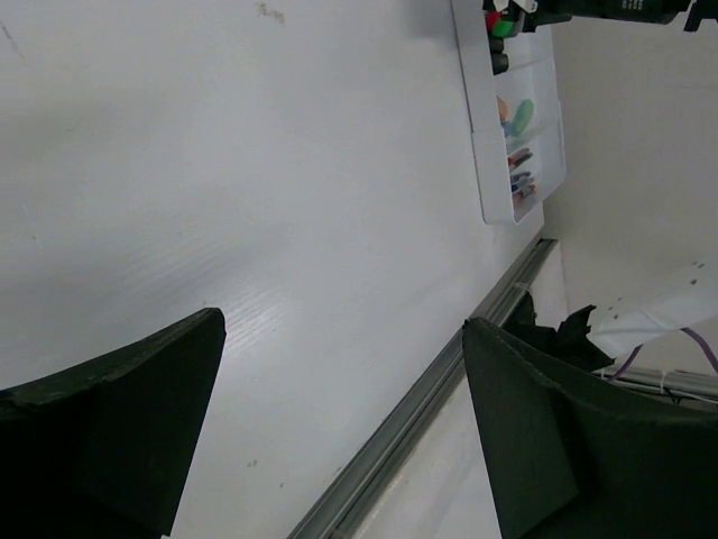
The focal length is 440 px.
Q: distance camera point (248, 416)
[A] 7.4 in [B] 12.8 in
A: B
Q: distance camera point (313, 193)
[A] 14.5 in [B] 8.3 in [C] 4.8 in [D] 2.8 in
A: A
Q: distance camera point (307, 39)
[A] 56.4 in [B] 7.0 in [C] 14.0 in [D] 28.1 in
A: C
Q: distance camera point (224, 254)
[A] 12.0 in [B] 125.0 in [C] 57.2 in [D] 26.2 in
A: A
Q: distance camera point (106, 134)
[A] 9.5 in [B] 5.5 in
A: A
Q: distance camera point (617, 233)
[A] 67.6 in [B] 300.1 in [C] 32.1 in [D] 142.5 in
A: C
Q: Would you say point (358, 348) lies more than 36 in from where the camera is?
[A] Yes [B] No
A: B
Q: Compute the norm of the vector from point (106, 134) to point (313, 193).
[A] 3.0 in [B] 6.4 in
A: B
